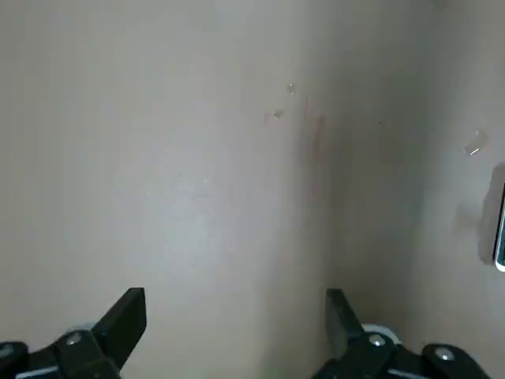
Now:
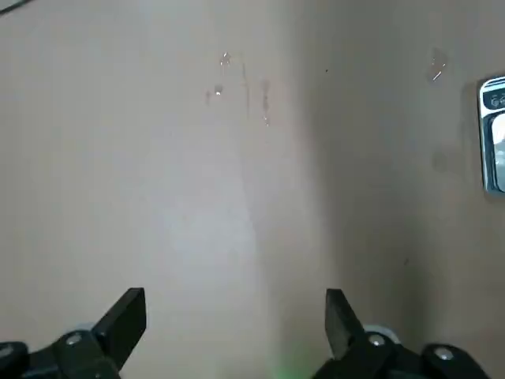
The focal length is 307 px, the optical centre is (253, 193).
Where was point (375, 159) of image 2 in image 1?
[403, 212]
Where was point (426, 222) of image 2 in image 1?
[434, 280]
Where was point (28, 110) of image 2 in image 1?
[89, 87]
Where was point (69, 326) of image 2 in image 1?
[66, 304]
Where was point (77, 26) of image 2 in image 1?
[161, 22]
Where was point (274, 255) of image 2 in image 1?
[289, 279]
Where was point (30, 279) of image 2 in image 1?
[41, 249]
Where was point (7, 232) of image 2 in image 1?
[32, 198]
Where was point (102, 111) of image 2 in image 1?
[162, 106]
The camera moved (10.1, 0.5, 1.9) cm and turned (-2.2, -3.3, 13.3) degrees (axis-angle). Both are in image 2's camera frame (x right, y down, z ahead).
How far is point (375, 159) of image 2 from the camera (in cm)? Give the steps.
In image 1: (403, 212)
Lens distortion: small
Without the rotation = (403, 212) rotated by (2.2, 3.3, -13.3) degrees = (424, 163)
Disparity in x = 424 - 375 = 49 px
Pixels from centre = 424 - 253 = 171 px
Depth = (focal length × move right - pixels from centre × move ahead) / disparity = (307 × 10.1 - 171 × 1.9) / 49 = (3100.7 - 324.9) / 49 = 2775.8 / 49 = 56.6 cm
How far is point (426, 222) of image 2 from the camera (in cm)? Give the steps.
In image 1: (434, 280)
Lens distortion: small
Without the rotation = (434, 280) rotated by (2.2, 3.3, -13.3) degrees = (472, 223)
Disparity in x = 472 - 426 = 46 px
Pixels from centre = 472 - 253 = 219 px
Depth = (focal length × move right - pixels from centre × move ahead) / disparity = (307 × 10.1 - 219 × 1.9) / 46 = (3100.7 - 416.1) / 46 = 2684.6 / 46 = 58.4 cm
